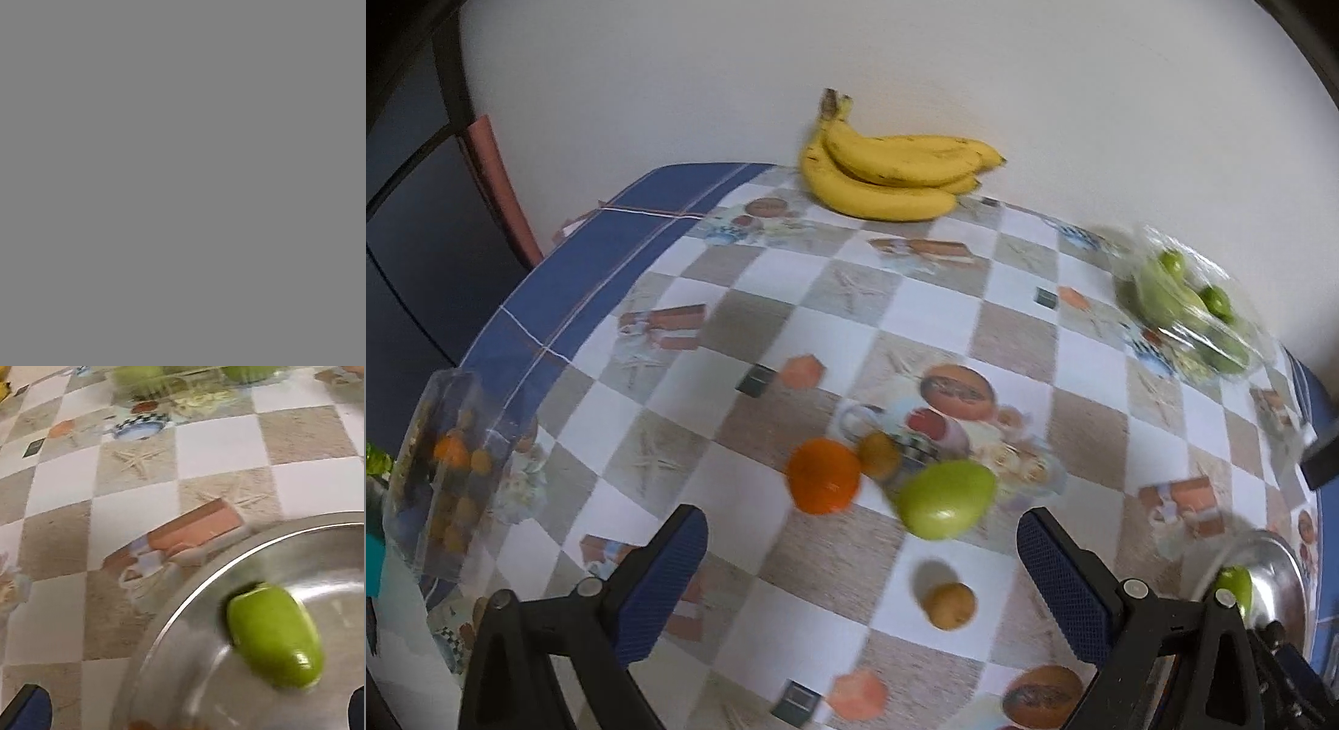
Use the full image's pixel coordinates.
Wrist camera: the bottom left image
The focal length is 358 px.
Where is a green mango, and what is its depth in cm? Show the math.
Position in the image: (276, 638)
Edges: (247, 590), (304, 689)
Apparent size = sqrt((304 - 247)^2 + (689 - 590)^2) = 114 px
Actual size: about 5.4 cm
Depth = focal length * actual size / apparent size = 358 * 5.4 / 114 = 17.0 cm
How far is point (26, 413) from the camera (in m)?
0.356
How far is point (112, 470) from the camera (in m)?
0.267
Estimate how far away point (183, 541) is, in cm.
22.6
